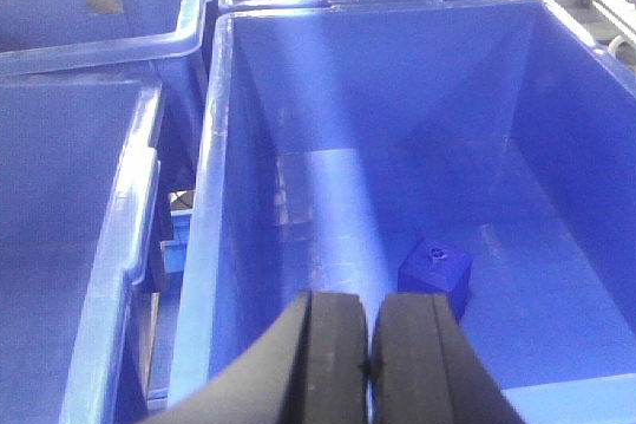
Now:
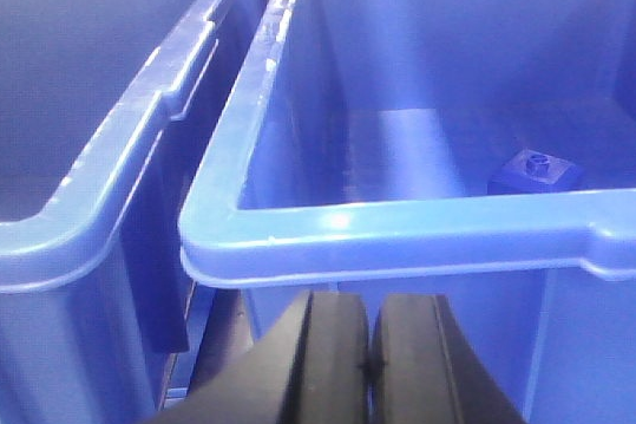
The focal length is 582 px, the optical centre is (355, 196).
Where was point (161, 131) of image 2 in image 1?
[127, 306]
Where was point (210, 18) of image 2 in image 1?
[150, 142]
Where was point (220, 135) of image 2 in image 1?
[181, 337]
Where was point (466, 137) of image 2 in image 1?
[385, 183]
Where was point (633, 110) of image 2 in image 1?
[526, 152]
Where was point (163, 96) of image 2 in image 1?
[125, 271]
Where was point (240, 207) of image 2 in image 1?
hidden
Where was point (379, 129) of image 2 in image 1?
[307, 175]
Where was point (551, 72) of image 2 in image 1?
[458, 115]
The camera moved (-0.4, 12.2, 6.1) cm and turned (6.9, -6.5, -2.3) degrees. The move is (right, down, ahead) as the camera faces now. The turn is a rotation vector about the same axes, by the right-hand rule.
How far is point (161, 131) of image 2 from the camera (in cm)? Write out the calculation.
In image 1: (127, 306)
Lens distortion: small
With the camera's turn undone = (127, 306) rotated by (-6.9, 6.5, 2.3) degrees = (189, 367)
Shift in y = 367 - 131 = 236 px
Pixels from centre = 367 - 196 = 171 px
Depth = (focal length · move down - pixels from centre · move ahead) / shift = (582 · 12.2 - 171 · 6.1) / 236 = (7100.4 - 1043.1) / 236 = 6057.3 / 236 = 25.7 cm
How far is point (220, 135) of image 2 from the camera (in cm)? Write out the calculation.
In image 1: (181, 337)
Lens distortion: small
With the camera's turn undone = (181, 337) rotated by (-6.9, 6.5, 2.3) degrees = (239, 403)
Shift in y = 403 - 135 = 268 px
Pixels from centre = 403 - 196 = 207 px
Depth = (focal length · move down - pixels from centre · move ahead) / shift = (582 · 12.2 - 207 · 6.1) / 268 = (7100.4 - 1262.7) / 268 = 5837.7 / 268 = 21.8 cm
